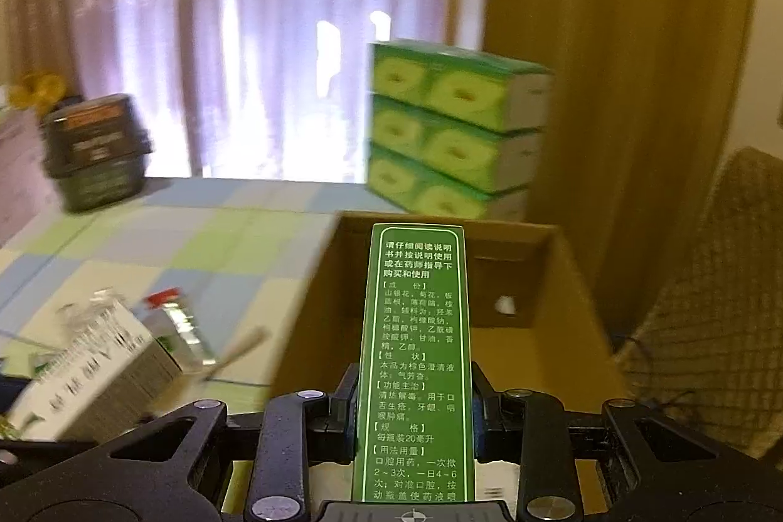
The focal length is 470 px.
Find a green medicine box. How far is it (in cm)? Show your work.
Position in the image: (416, 347)
Opposite edges: (360, 363), (470, 363)
Apparent span = 470 − 360 = 110 px
Actual span ≈ 2.6 cm
Distance from the camera = focal length × actual span ÷ apparent span = 470 × 2.6 ÷ 110 = 11.1 cm
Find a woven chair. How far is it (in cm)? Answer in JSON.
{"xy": [777, 302], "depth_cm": 51.8}
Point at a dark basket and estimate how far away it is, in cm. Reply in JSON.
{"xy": [95, 152], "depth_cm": 61.8}
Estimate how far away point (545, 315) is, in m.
0.451
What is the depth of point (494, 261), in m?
0.450
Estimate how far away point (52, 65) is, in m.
1.359
